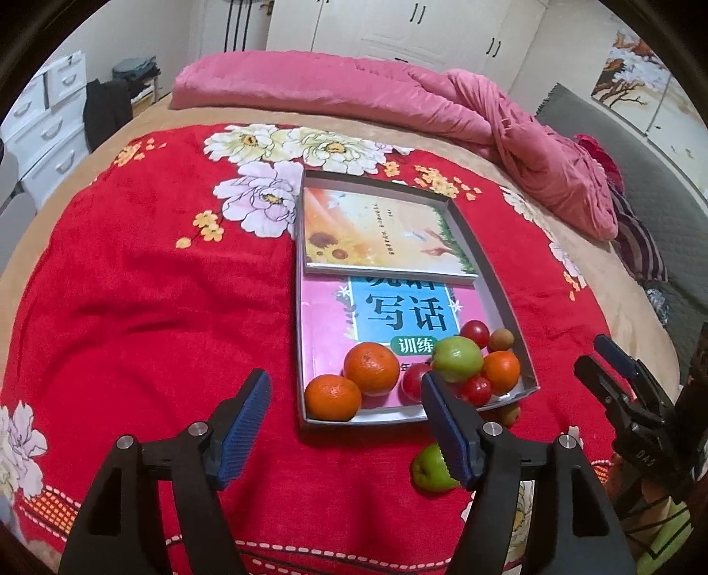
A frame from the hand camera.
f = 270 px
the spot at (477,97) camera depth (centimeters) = 64.6
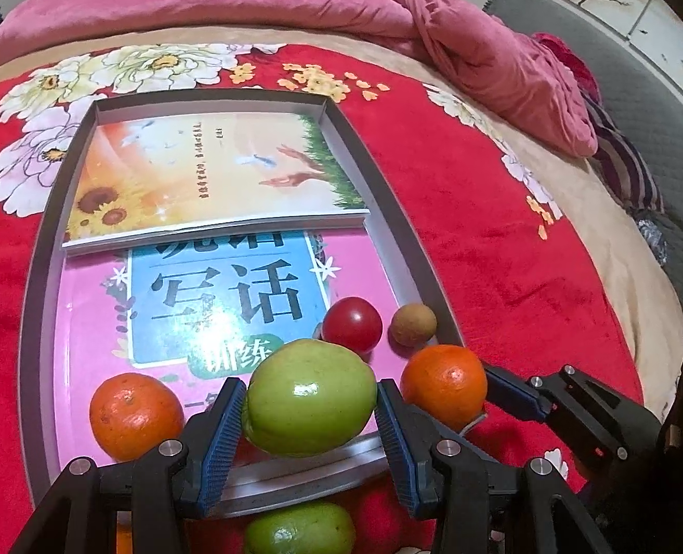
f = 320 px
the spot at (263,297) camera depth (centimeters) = 17.6
